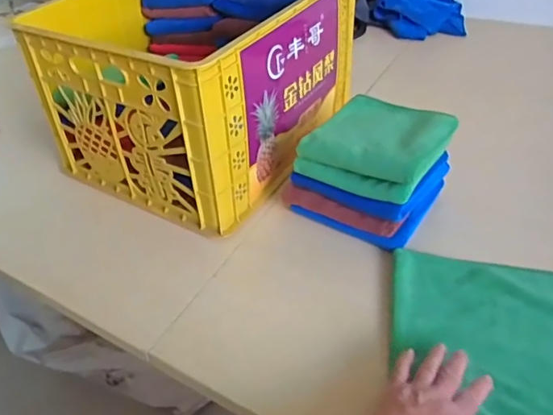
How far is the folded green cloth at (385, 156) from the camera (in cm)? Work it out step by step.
Endpoints: (307, 134), (435, 163)
True span ~ 18.3 cm
Span in the image = sqrt((435 - 307)**2 + (163 - 134)**2) = 131 px
Focal length ~ 510 px
Depth = focal length * true span / span in the image = 510 * 18.3 / 131 = 71.2 cm
